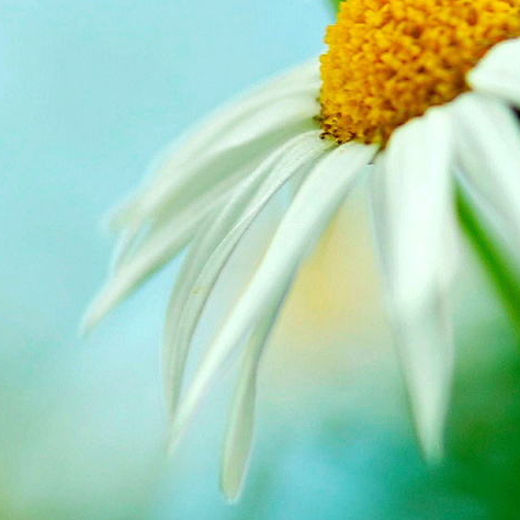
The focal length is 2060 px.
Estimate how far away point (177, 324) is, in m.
0.135
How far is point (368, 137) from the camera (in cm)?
13.4
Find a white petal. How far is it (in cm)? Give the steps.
Position in the image: (420, 262)
Opposite edges: (414, 121), (430, 456)
Span in pixels = √((430 - 414)² + (456 - 121)²) = 335 px
True span ≈ 1.9 cm
Depth = focal length · true span / span in pixels = 2060 · 1.9 / 335 = 11.7 cm
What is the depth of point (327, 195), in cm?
12.8
